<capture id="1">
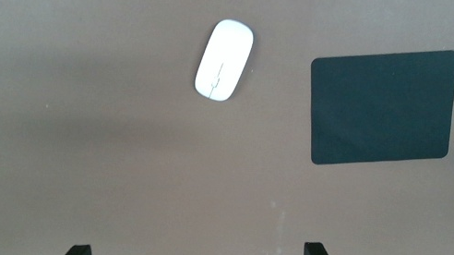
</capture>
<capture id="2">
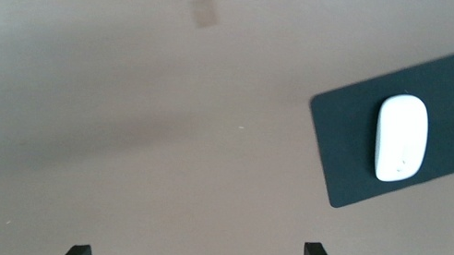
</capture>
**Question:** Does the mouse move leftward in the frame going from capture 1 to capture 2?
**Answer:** No.

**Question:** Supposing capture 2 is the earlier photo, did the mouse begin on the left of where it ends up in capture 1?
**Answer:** No.

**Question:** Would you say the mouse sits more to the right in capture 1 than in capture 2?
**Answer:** No.

